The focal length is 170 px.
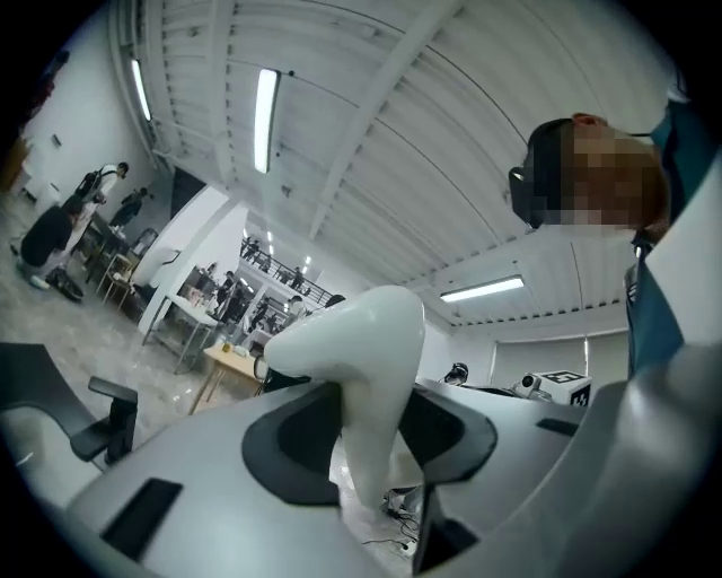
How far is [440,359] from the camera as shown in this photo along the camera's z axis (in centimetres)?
376.1

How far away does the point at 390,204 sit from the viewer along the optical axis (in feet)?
5.912

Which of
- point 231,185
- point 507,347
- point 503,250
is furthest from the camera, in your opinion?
point 507,347

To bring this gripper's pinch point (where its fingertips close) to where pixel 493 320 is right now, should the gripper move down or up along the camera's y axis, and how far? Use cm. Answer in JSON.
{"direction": "down", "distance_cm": 50.0}

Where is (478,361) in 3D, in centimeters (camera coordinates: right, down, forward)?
(235.7, 140.6, 293.2)

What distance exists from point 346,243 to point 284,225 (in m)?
1.094

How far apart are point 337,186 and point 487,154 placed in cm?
157.1

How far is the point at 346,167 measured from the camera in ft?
5.104

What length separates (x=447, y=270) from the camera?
90.86 inches

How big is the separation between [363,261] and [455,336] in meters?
2.806

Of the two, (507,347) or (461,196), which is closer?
(461,196)

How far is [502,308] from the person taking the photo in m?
2.501

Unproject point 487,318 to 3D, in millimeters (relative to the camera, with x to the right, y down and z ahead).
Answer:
(2534, 530, 2981)

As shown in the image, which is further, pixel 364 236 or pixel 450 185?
pixel 364 236

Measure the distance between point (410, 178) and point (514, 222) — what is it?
1138 mm

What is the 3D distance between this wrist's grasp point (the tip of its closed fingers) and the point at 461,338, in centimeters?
423.2

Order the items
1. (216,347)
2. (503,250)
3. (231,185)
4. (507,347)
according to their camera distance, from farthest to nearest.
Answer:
1. (507,347)
2. (231,185)
3. (503,250)
4. (216,347)

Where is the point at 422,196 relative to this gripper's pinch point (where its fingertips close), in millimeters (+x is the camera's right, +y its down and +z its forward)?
(601, -1036, 1446)

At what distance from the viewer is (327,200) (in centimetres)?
197.4

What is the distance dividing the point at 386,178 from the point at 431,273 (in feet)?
5.213

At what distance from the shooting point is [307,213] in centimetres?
250.9

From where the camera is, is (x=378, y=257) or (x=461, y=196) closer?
(x=461, y=196)

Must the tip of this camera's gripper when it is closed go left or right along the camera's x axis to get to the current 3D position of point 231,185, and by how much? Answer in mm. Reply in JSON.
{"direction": "left", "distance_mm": 2287}

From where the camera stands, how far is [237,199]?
2.269 m

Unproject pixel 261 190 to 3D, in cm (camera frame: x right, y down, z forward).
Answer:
(-168.9, -170.8, 232.8)

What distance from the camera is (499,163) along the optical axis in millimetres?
942

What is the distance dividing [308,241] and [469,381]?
160.20 inches
